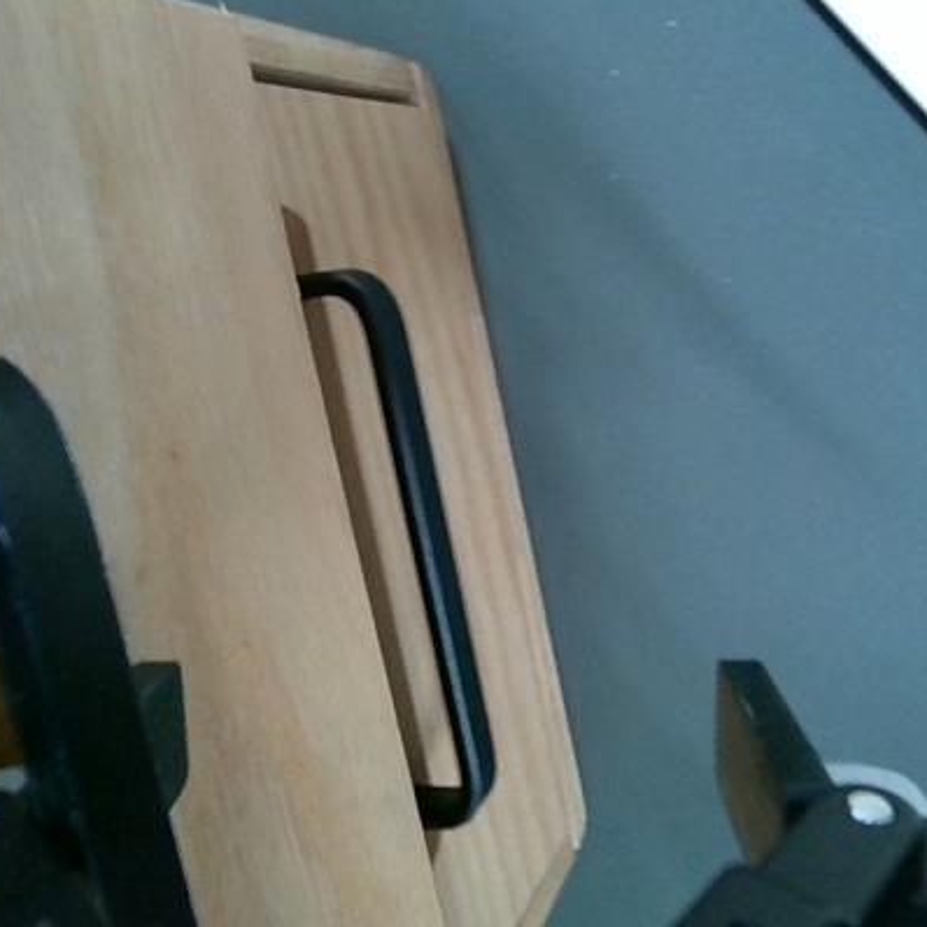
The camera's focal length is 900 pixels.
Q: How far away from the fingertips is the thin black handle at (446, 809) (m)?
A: 0.141 metres
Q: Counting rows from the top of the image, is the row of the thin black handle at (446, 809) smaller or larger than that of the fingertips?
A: larger
